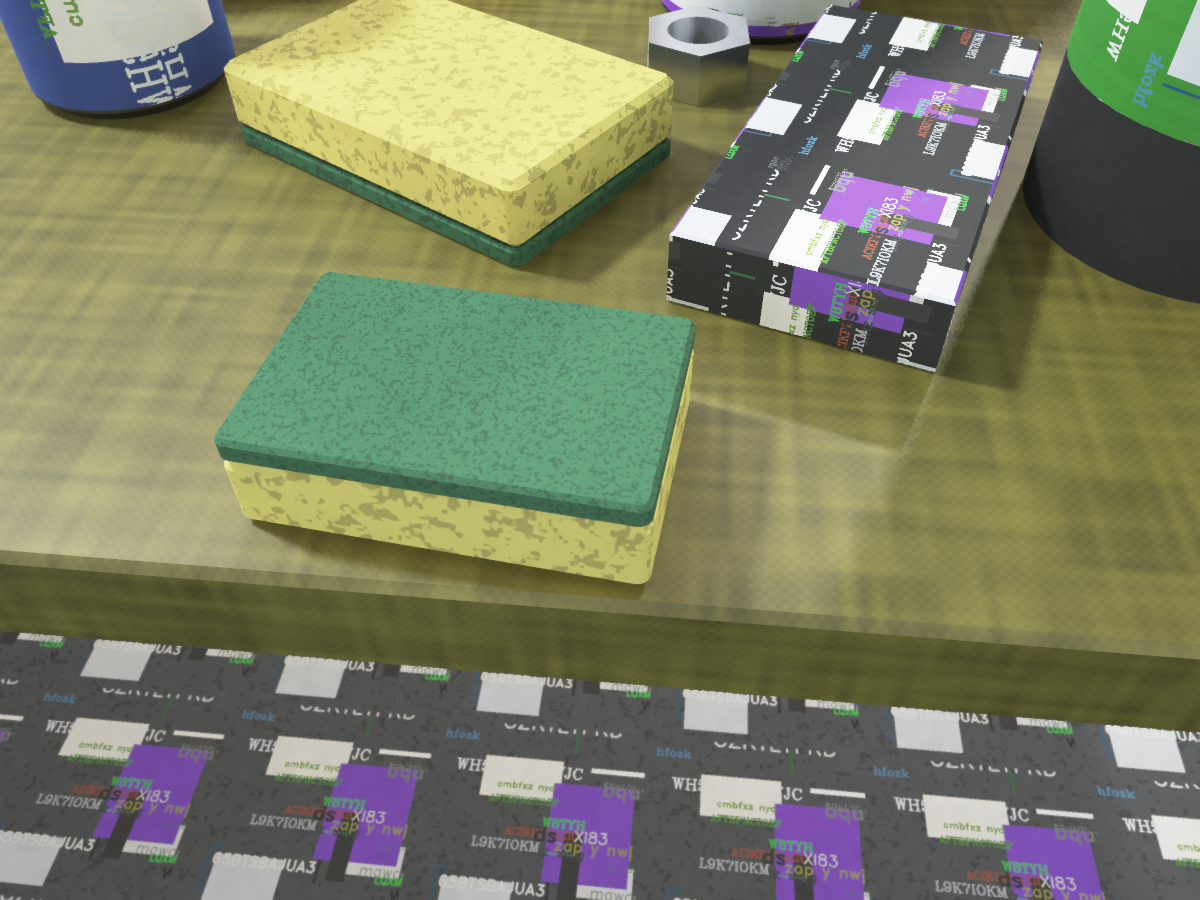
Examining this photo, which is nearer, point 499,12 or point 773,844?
point 499,12

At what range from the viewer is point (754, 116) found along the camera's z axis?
0.28 m

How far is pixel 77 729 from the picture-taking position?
3.171 ft

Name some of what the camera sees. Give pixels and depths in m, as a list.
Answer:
- nut (700,63): 0.318 m

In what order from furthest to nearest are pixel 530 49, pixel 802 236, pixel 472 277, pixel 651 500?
pixel 530 49 > pixel 472 277 > pixel 802 236 > pixel 651 500

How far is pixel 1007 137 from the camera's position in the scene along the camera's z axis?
273mm

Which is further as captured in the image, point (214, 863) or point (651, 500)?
point (214, 863)

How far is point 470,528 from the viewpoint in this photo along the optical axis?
194mm

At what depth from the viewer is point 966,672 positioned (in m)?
0.20

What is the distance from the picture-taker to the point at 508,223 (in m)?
0.26

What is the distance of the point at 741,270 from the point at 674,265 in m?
0.02

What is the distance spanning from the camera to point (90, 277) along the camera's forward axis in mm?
268

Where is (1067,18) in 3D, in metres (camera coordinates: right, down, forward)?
(0.171, -0.158, 0.372)

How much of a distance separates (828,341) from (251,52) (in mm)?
191

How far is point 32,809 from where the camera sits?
91.2cm

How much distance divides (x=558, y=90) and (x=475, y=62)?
0.03m

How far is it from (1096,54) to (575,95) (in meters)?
0.13

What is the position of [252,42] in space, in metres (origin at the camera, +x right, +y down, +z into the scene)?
(-0.124, -0.146, 0.363)
